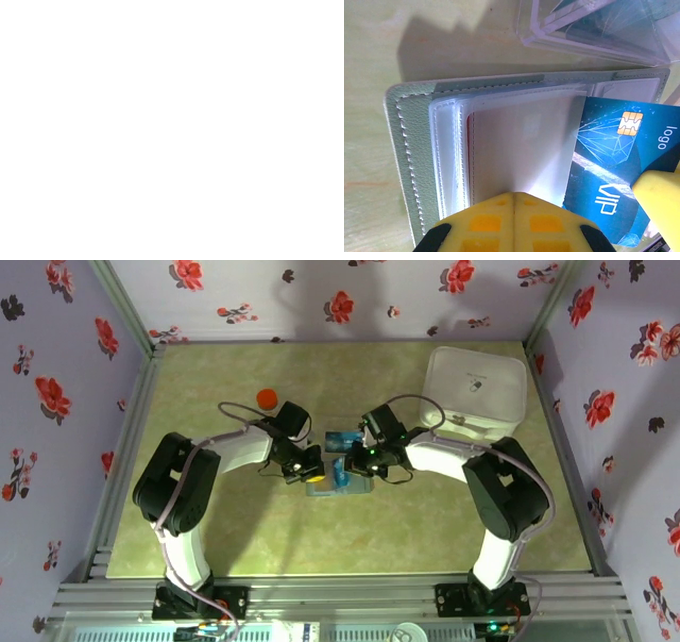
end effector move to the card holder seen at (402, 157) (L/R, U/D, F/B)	4cm to the left, 3cm up, 1cm back
